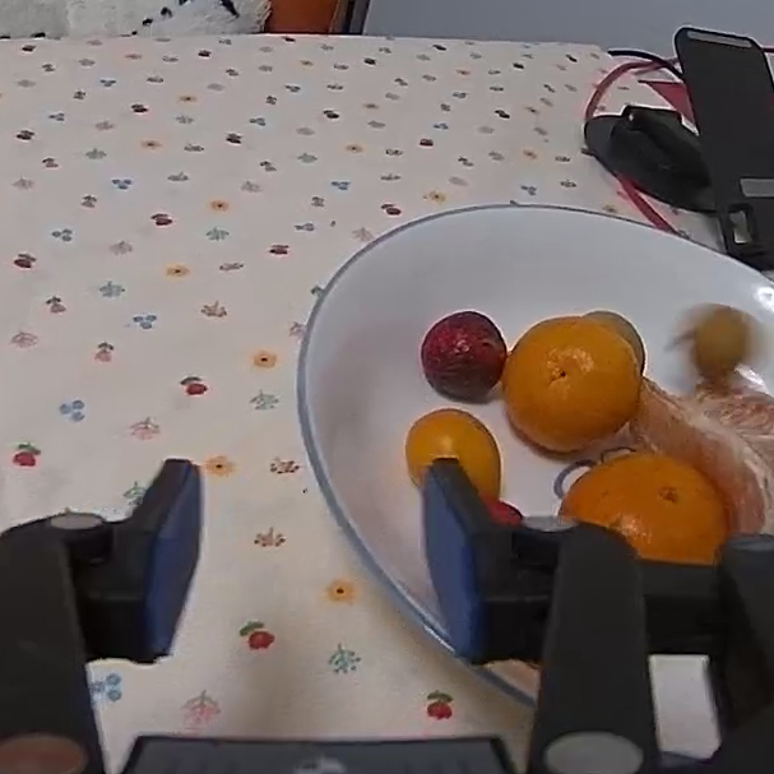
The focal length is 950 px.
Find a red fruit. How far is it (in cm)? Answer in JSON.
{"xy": [464, 351], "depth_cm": 27.2}
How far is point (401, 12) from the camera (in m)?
1.76
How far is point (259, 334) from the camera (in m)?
0.30
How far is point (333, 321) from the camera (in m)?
0.25
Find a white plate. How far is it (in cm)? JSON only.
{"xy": [520, 264], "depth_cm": 30.8}
